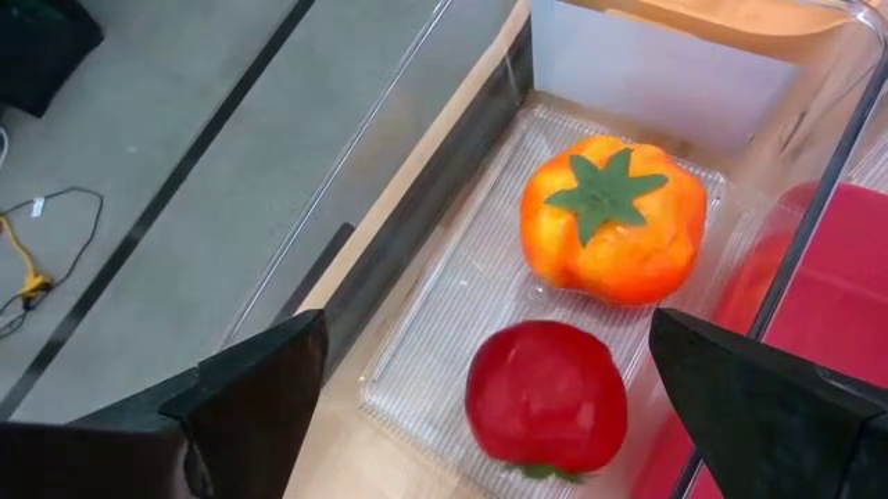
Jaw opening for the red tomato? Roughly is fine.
roughly 6 cm

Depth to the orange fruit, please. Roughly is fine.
roughly 18 cm

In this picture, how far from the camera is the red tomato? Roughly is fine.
roughly 17 cm

